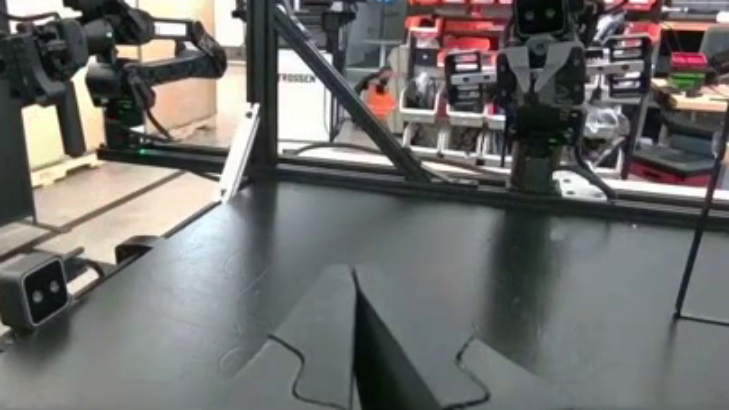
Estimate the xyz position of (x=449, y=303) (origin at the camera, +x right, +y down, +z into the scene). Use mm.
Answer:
(70, 83, 509)

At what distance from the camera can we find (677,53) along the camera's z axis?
2.685 m

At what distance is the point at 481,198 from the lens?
75.9 cm

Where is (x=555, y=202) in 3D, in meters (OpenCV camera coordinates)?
(0.229, -0.004, 0.742)

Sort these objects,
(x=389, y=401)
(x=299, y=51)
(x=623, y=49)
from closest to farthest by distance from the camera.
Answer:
(x=389, y=401)
(x=623, y=49)
(x=299, y=51)

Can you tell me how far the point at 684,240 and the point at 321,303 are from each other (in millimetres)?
686

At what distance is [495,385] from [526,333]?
0.428 metres

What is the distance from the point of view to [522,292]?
536 millimetres

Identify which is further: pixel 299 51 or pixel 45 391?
pixel 299 51

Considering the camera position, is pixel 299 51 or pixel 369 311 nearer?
pixel 369 311

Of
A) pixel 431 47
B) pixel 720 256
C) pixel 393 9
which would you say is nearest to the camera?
pixel 720 256

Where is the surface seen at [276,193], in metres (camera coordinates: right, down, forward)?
(-0.117, -0.016, 0.757)

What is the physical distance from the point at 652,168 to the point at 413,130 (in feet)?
5.014

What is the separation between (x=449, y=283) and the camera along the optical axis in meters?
0.546

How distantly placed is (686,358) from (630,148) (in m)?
2.248

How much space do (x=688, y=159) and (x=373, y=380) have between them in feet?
12.286

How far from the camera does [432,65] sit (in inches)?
102.92

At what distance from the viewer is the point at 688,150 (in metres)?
3.569

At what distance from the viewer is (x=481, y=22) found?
2519mm

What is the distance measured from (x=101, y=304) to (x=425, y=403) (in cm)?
46.0

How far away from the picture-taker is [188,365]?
0.397 metres

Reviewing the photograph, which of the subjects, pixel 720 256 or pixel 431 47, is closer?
pixel 720 256

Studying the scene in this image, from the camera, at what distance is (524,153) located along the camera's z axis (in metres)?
0.742
